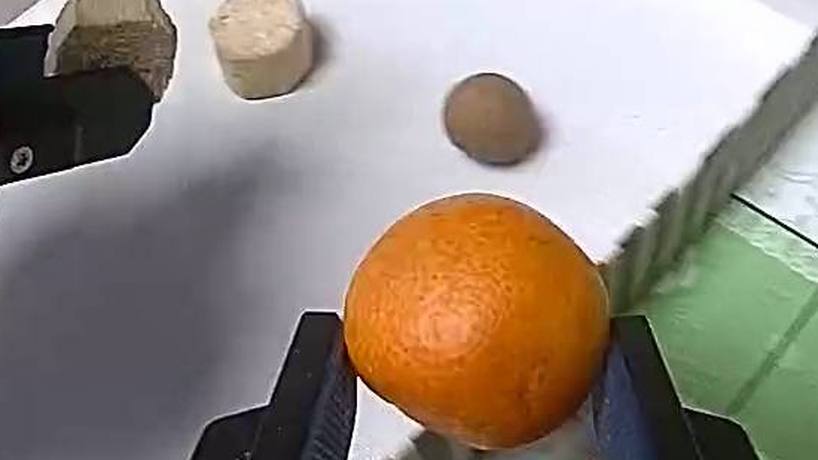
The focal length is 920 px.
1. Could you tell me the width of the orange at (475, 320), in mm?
32
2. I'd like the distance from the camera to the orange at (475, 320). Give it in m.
0.103
